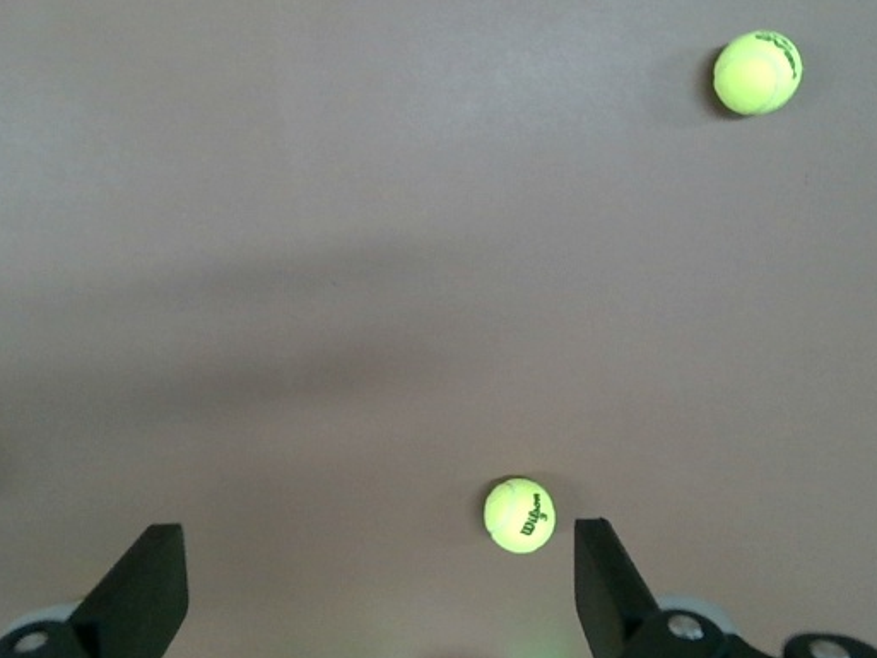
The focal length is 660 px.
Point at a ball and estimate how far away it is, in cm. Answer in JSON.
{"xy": [756, 72], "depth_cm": 52.7}
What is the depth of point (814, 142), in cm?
58.9
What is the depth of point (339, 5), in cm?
57.3
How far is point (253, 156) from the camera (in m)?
0.602
